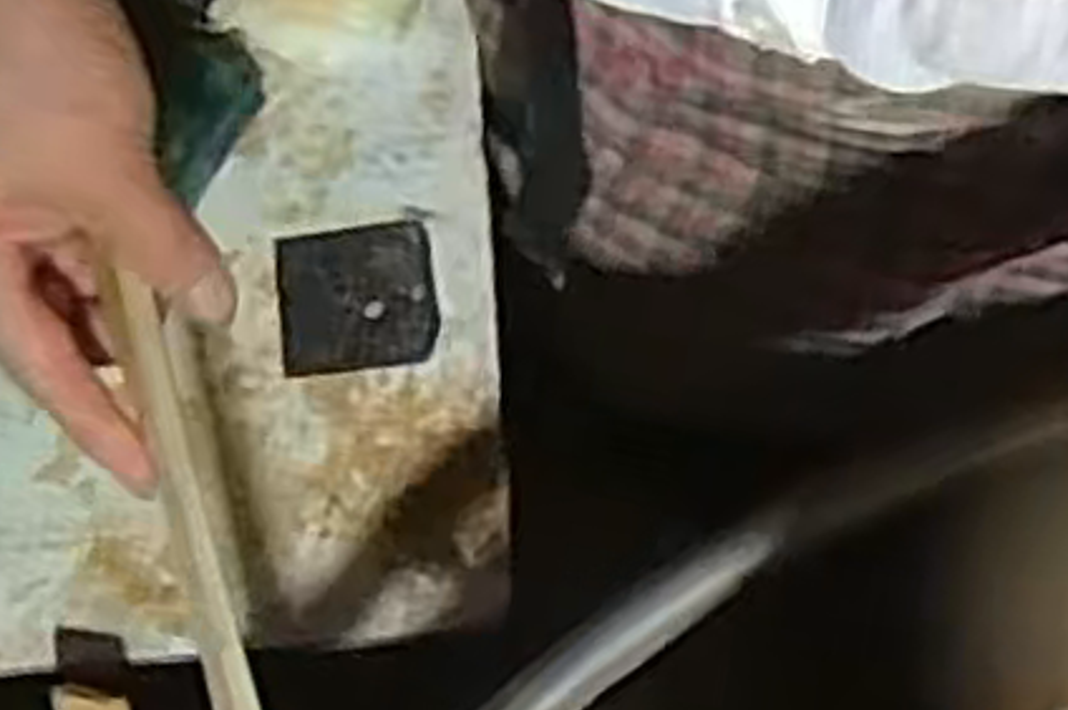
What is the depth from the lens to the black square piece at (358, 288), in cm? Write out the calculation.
Edges: (277, 311), (437, 289)
Physical size across the line of sight ≈ 6.5 cm
Apparent size = √((437 − 277)² + (311 − 289)²) = 162 px
Focal length ≈ 1720 px
Depth = focal length × physical size / apparent size = 1720 × 6.5 / 162 = 69.0 cm
